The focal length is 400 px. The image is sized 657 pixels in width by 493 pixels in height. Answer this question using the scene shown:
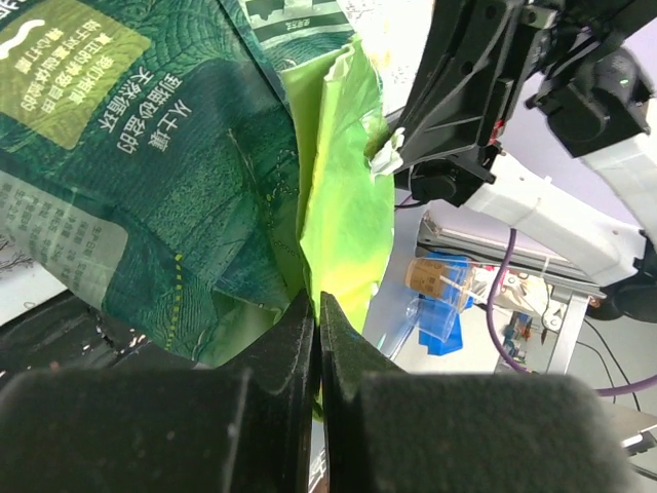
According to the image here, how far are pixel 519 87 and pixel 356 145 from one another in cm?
20.8

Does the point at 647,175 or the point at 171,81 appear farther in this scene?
the point at 647,175

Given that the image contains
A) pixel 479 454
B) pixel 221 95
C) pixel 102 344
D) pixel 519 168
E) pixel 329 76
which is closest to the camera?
pixel 479 454

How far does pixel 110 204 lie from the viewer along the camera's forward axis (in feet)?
0.42

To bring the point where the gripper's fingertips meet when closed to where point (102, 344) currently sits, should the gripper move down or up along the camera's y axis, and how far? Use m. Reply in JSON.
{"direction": "down", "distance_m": 0.044}

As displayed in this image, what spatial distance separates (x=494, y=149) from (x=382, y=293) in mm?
351

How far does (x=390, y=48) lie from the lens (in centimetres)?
50.4

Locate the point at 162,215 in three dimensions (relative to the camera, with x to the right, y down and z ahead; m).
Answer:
(-0.051, -0.011, 0.130)

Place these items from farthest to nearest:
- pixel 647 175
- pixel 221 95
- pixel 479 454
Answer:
1. pixel 647 175
2. pixel 221 95
3. pixel 479 454

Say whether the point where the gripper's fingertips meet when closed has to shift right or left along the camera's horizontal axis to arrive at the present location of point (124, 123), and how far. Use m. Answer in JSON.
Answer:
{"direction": "left", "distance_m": 0.061}

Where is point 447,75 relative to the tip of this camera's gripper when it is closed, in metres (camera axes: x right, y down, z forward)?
(0.086, -0.134, 0.117)

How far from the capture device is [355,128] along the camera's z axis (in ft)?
0.45

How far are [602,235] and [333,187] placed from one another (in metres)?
0.43

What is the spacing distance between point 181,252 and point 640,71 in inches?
16.02

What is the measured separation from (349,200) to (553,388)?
12.0 centimetres

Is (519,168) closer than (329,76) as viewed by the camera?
No

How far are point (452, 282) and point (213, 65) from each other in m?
0.74

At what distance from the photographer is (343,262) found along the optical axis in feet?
0.49

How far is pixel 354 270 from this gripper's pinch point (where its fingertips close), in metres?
0.02

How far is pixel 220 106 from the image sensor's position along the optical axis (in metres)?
0.13

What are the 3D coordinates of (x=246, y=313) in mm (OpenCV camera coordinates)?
(-25, 22, 138)

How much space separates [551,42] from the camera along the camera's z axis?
0.30 meters

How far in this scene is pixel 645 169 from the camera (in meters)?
0.35

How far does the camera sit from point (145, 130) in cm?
12.8

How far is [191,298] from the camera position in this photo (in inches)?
5.35

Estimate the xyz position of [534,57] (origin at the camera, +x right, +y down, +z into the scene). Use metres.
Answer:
(0.148, -0.134, 0.275)

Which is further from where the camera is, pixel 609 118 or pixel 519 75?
pixel 609 118
